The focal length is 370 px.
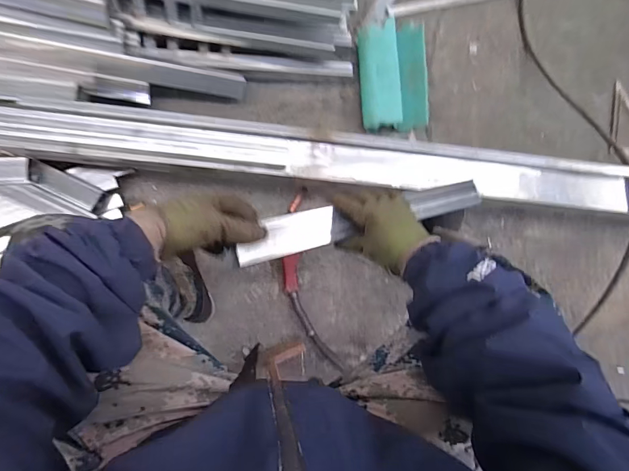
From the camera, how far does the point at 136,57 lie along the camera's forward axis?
2.681 feet

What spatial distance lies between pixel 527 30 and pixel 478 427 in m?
1.080

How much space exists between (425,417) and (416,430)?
0.020 meters

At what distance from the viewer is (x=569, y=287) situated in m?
1.003

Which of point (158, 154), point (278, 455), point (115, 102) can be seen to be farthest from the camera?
point (115, 102)

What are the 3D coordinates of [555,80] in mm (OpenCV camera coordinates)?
(643, -412, 991)

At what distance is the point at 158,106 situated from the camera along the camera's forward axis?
2.825 feet

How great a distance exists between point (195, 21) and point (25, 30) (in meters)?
0.343

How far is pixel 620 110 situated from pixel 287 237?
3.600 ft

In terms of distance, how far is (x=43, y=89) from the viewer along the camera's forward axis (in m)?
0.721

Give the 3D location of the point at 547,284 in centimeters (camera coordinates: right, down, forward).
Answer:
(62.5, 13.0, 99.8)

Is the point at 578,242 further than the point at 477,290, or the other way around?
the point at 578,242

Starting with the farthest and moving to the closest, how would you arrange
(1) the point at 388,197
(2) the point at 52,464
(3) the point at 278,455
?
(1) the point at 388,197, (2) the point at 52,464, (3) the point at 278,455

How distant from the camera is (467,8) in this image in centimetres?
100.0

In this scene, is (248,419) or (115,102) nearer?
(248,419)

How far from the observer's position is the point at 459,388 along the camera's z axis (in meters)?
0.399

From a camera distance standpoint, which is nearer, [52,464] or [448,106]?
[52,464]

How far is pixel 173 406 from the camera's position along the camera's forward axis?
17.25 inches

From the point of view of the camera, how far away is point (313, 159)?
780mm

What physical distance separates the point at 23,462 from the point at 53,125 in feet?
2.183

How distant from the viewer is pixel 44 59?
0.795 metres

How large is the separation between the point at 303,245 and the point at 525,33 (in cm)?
95.4

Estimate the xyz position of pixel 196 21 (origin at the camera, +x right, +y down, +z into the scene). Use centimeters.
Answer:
(-25.2, -45.8, 80.5)
